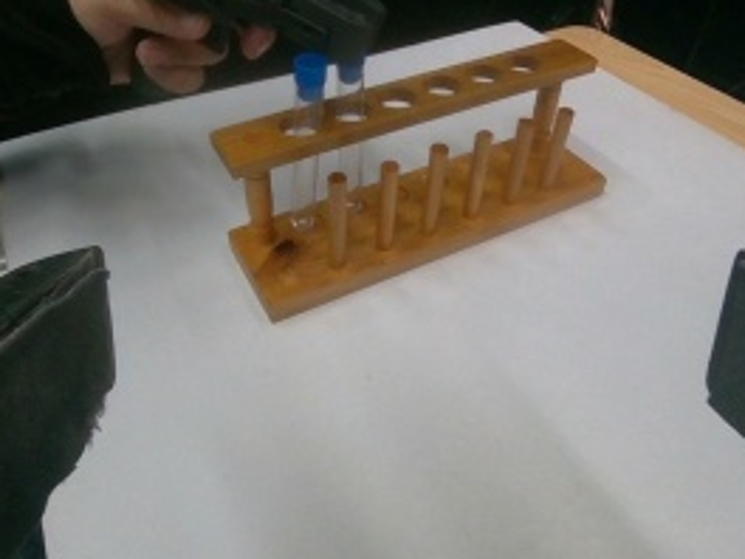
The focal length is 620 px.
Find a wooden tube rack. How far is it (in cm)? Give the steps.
Position in the image: (515, 199)
Endpoints: (394, 84), (440, 255)
Size in pixels = sqrt((440 - 394)^2 + (255 - 84)^2) = 177 px
Actual size ≈ 10.2 cm
Distance from the camera = focal length * actual size / size in pixels = 620 * 10.2 / 177 = 35.7 cm
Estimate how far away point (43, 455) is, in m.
0.071
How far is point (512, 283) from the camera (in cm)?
35.1
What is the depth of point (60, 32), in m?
0.330
